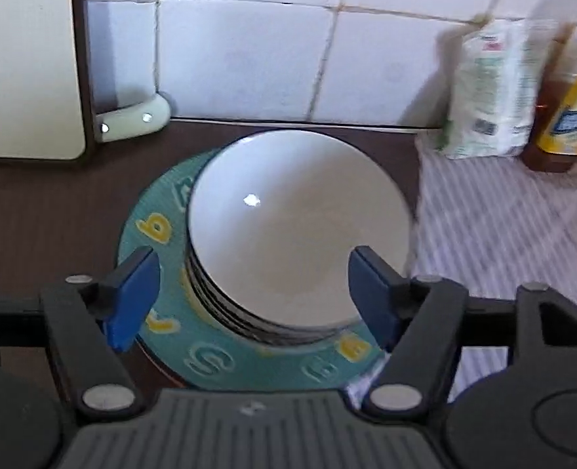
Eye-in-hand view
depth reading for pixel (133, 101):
0.408 meters
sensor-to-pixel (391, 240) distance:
0.236 meters
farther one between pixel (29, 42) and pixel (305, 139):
pixel (29, 42)
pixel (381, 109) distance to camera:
0.458 meters
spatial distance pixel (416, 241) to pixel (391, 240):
0.163 meters
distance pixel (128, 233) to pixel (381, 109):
0.268 meters
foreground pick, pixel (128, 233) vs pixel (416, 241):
pixel (128, 233)
